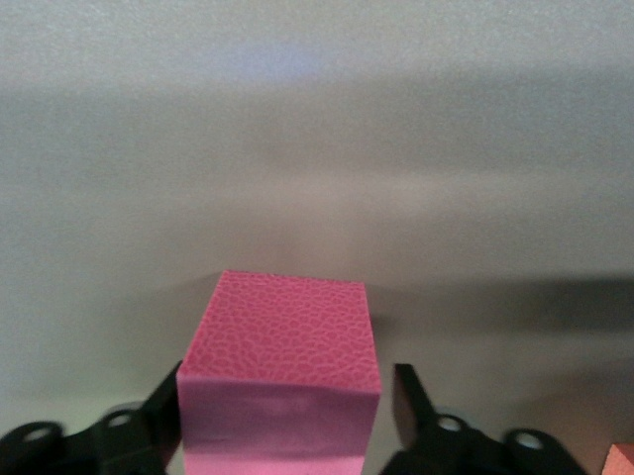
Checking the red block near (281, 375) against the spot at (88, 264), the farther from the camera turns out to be the spot at (88, 264).
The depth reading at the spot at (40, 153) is 14 centimetres.
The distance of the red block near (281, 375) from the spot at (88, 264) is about 10 centimetres.
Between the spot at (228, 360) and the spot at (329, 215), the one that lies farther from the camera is the spot at (329, 215).
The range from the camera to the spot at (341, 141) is 14 centimetres.
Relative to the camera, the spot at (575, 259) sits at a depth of 16 centimetres.
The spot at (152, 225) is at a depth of 15 centimetres.
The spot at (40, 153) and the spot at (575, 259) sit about 21 centimetres from each other.
